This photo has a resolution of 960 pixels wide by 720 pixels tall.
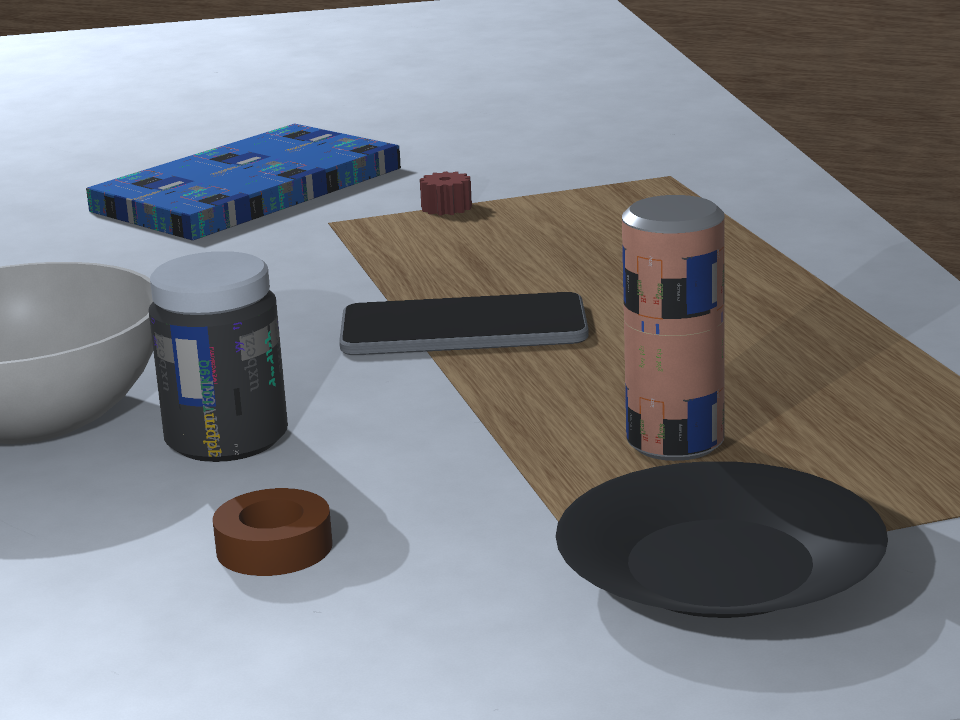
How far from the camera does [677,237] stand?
969mm

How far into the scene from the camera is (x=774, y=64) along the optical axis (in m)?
3.896

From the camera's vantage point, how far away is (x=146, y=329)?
3.515ft

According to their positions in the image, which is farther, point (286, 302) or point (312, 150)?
point (312, 150)

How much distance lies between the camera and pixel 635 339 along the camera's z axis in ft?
3.289

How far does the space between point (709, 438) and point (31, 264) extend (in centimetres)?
43.4

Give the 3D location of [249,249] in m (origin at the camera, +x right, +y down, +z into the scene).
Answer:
(-0.167, -0.080, 1.386)

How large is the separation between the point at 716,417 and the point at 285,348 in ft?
1.020

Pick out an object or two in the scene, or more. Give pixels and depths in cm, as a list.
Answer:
- gear [445,193]: 143.3 cm

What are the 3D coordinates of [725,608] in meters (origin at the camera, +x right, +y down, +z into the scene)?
(0.109, 0.110, 0.850)

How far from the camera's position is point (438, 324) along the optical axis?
1.202m

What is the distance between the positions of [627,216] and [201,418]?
254 mm

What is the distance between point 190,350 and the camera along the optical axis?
1.019 meters

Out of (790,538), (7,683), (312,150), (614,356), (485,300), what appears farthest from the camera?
(312,150)

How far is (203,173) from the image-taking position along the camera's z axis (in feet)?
4.925

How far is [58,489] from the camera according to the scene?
3.367 ft

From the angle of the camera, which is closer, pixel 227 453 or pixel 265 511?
pixel 265 511

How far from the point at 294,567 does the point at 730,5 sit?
3133 millimetres
